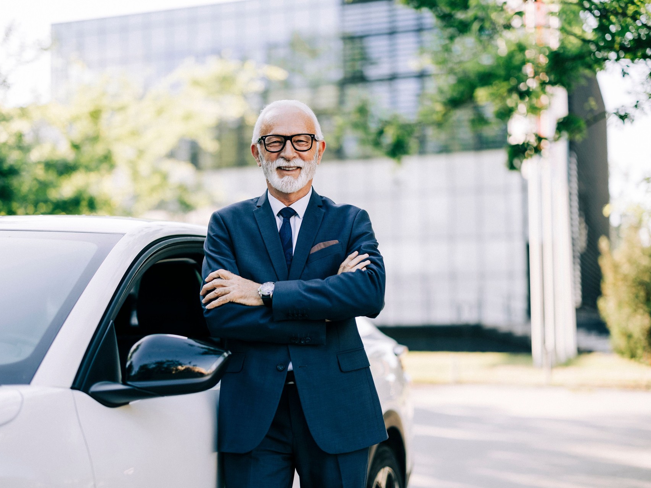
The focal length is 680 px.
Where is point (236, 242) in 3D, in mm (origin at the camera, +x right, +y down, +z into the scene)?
(-331, -6, 2519)

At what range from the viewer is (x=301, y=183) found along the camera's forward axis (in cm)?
261

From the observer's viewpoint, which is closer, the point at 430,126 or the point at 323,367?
the point at 323,367

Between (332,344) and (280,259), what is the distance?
365 millimetres

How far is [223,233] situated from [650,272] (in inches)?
589

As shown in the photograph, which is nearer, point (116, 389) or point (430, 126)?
point (116, 389)

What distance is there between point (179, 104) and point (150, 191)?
2.50 meters

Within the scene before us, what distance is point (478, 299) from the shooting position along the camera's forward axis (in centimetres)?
2649

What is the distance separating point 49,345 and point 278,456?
2.90 feet

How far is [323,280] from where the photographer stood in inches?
93.0

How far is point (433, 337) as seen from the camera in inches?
1023

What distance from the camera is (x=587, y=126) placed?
7.53 meters

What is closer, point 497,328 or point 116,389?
point 116,389

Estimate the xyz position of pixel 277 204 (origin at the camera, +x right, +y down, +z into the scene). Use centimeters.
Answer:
(-19, -16, 267)

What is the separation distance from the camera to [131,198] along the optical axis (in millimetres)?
17230

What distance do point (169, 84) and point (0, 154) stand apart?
35.0 feet

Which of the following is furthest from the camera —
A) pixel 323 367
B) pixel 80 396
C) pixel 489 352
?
pixel 489 352

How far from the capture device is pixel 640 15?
455cm

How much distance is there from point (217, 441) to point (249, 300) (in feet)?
1.64

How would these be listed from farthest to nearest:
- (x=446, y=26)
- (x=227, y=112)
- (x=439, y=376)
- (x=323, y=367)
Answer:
(x=227, y=112)
(x=439, y=376)
(x=446, y=26)
(x=323, y=367)

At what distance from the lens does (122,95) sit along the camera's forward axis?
16246 mm

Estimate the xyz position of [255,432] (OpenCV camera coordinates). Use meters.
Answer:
(-0.23, 0.63, 2.25)

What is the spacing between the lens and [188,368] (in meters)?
1.98
